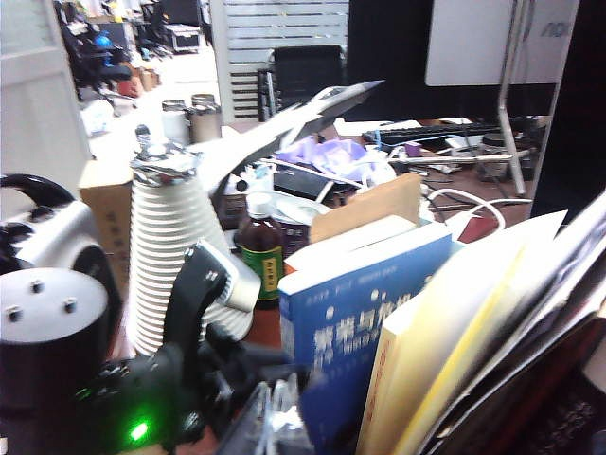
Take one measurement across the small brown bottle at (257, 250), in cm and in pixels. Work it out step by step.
Real size ≈ 5.7 cm
Edge pixels: (242, 251), (282, 250)
Size in the image = sqrt((282 - 242)^2 + (251 - 250)^2) = 40 px
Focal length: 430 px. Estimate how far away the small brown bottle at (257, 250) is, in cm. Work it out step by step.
Distance from the camera = focal length * real size / size in the image = 430 * 5.7 / 40 = 61.3 cm
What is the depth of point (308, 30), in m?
2.508
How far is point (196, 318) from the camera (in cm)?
25.7
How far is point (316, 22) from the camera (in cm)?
249.8
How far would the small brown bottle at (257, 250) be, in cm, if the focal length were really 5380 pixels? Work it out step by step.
Distance from the camera = focal length * real size / size in the image = 5380 * 5.7 / 40 = 766.6 cm
